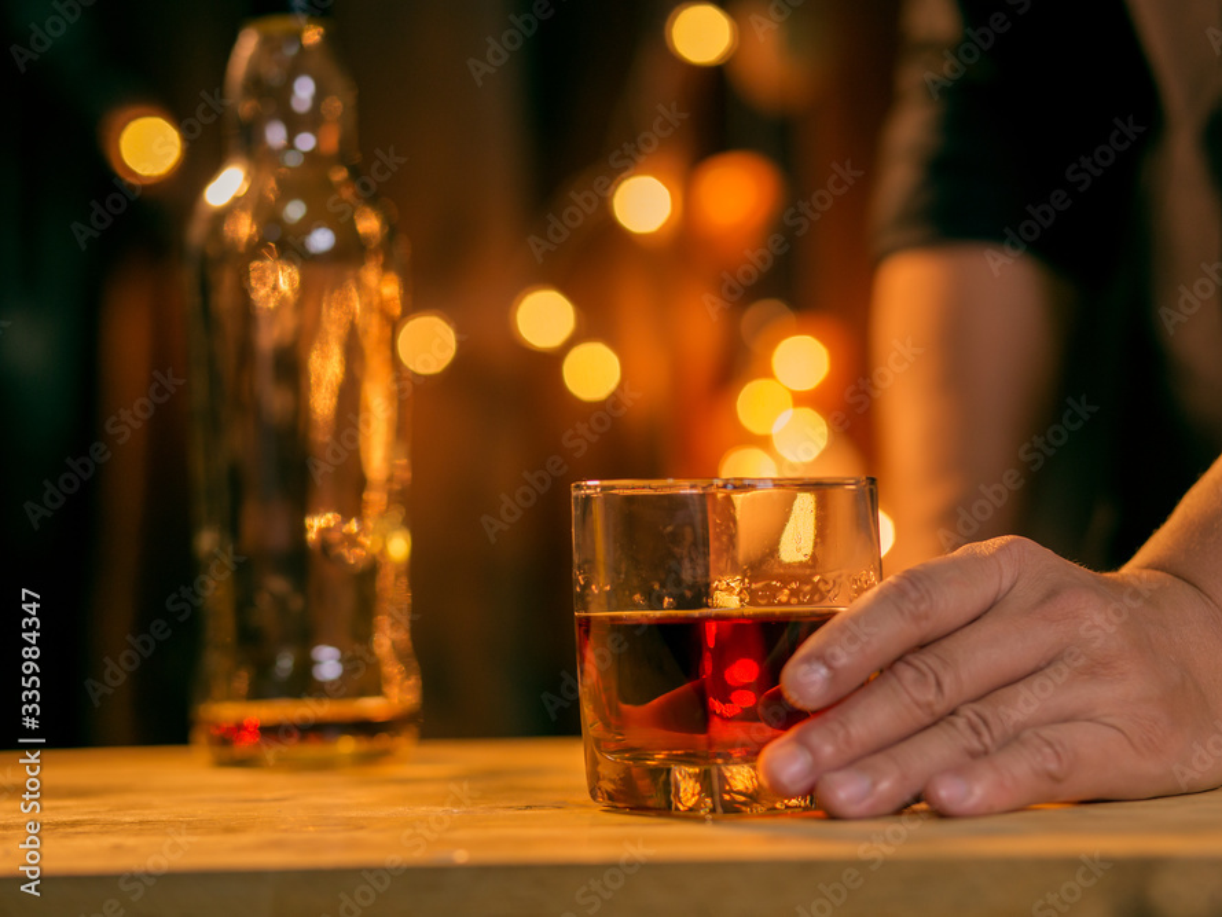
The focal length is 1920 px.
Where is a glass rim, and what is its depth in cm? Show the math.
Pixel: (718, 483)
Edge pixels: (572, 485), (877, 480)
Size in the image = sqrt((877 - 572)^2 + (485 - 480)^2) = 305 px
Real size: about 8.1 cm
Depth = focal length * real size / size in the image = 1920 * 8.1 / 305 = 51.0 cm
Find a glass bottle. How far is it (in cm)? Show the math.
Pixel: (300, 426)
Edge pixels: (283, 14), (311, 762)
Size in the image = sqrt((311 - 283)^2 + (762 - 14)^2) = 749 px
Real size: about 28.2 cm
Depth = focal length * real size / size in the image = 1920 * 28.2 / 749 = 72.3 cm
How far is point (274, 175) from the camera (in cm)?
72.9
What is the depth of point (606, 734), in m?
0.522
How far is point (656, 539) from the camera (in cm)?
51.1
